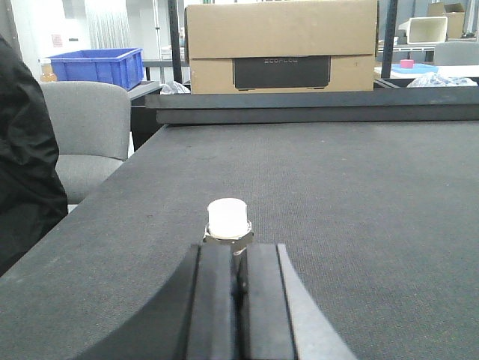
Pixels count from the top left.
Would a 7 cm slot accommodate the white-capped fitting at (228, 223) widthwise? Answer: Yep
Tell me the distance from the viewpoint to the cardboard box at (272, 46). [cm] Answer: About 92.4 cm
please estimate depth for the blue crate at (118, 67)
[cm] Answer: About 152.5 cm
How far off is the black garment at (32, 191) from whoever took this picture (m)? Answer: About 0.703 m
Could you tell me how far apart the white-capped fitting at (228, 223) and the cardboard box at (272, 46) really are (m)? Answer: About 0.727 m
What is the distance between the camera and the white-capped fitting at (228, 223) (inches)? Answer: About 11.4 in
